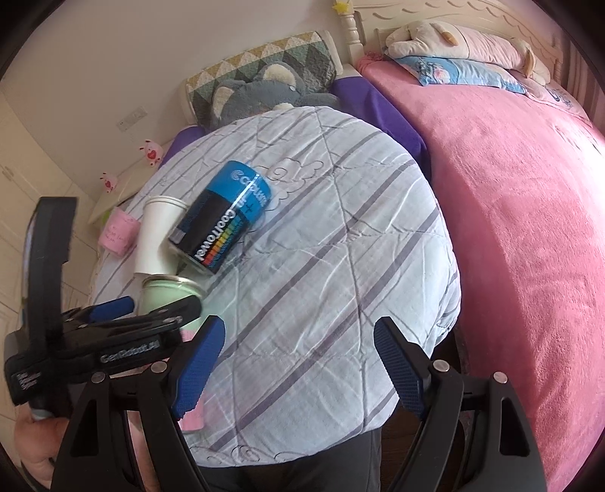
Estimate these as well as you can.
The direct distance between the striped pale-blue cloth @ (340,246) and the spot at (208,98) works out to 102.1 centimeters.
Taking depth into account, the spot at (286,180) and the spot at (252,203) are 6.7 centimeters apart.
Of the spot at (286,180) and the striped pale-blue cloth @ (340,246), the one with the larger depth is the spot at (286,180).
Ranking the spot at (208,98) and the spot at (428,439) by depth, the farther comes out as the spot at (208,98).
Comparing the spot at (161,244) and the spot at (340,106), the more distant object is the spot at (340,106).
